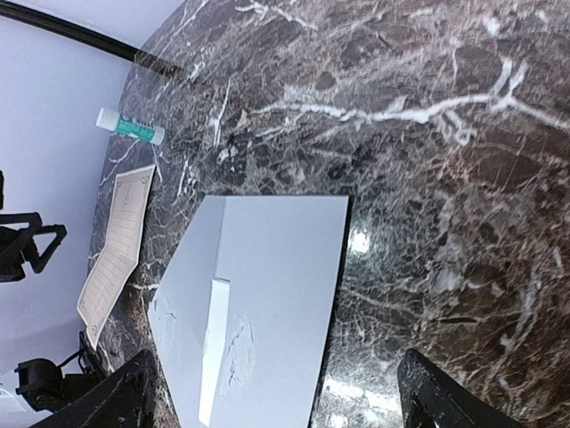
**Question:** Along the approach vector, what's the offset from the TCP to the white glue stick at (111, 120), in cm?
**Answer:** 26.9 cm.

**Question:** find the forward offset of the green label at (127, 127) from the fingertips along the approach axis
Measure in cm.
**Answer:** 28.0 cm.

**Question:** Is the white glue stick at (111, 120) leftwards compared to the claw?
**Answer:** Yes.

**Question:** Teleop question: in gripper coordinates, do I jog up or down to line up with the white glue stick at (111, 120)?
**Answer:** Up.

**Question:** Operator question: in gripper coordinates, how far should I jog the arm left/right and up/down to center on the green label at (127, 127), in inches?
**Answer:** 7.2 in left, then 1.6 in up.

